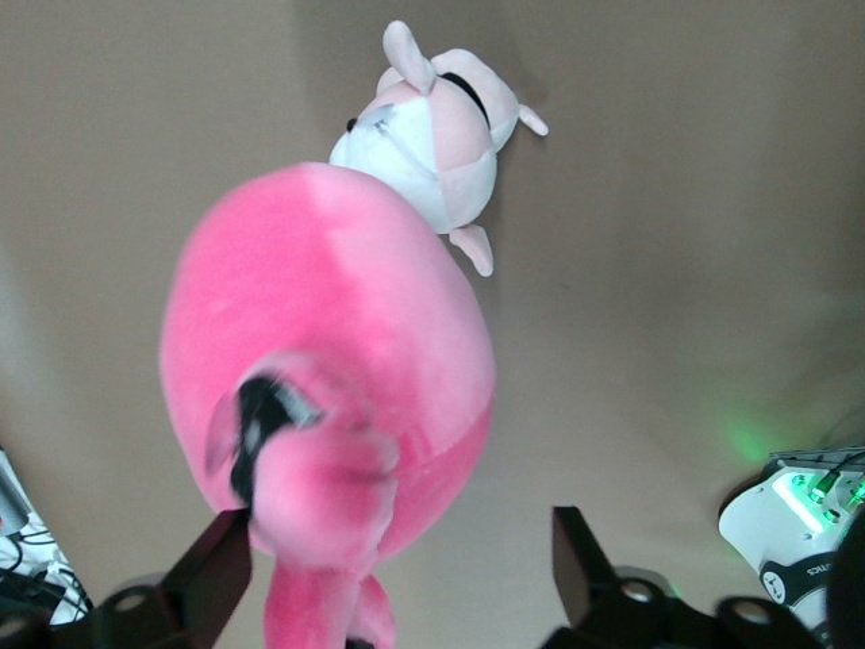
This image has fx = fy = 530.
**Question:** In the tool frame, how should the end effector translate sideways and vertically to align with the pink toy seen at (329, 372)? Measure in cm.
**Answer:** It's 2.4 centimeters to the left and 4.4 centimeters up in the gripper's frame.

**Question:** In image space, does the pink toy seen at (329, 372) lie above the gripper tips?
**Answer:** Yes.

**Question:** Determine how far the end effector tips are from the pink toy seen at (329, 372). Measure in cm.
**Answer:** I'd put it at 5.1 centimeters.

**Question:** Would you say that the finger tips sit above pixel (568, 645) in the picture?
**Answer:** Yes.

